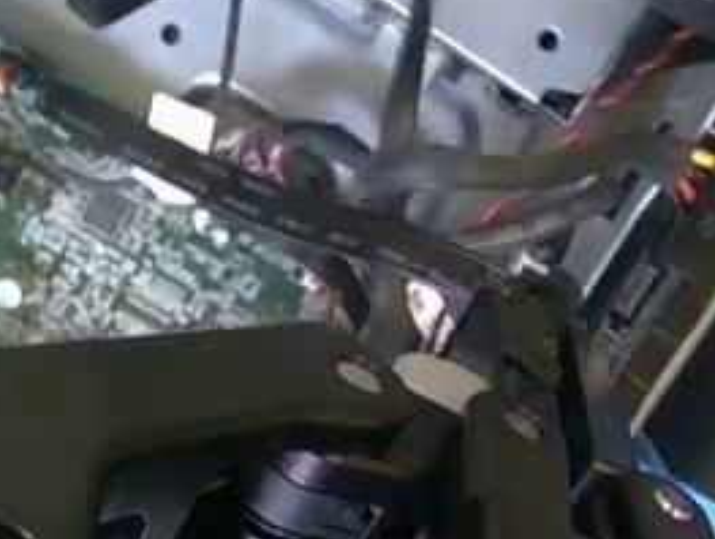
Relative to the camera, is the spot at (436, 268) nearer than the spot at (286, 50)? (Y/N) Y
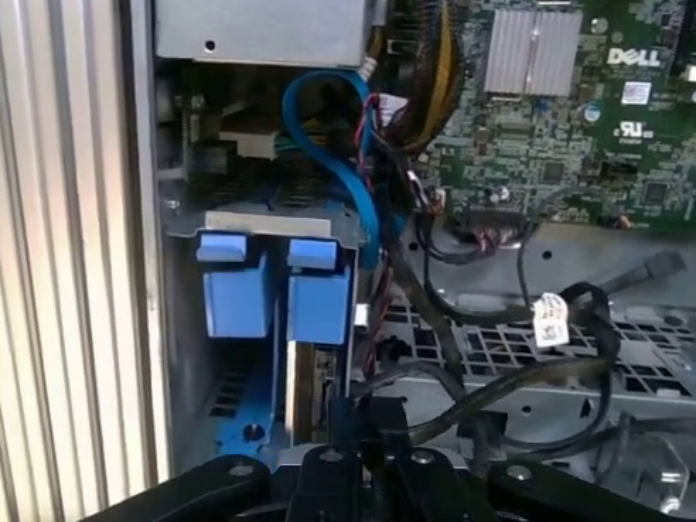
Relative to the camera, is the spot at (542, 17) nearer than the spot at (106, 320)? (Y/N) Y
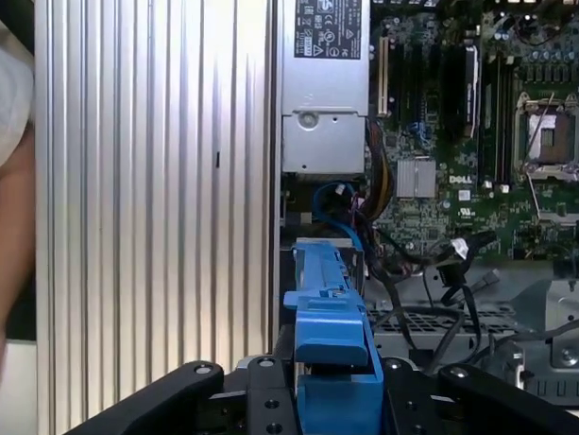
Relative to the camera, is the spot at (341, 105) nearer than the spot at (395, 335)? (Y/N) Y
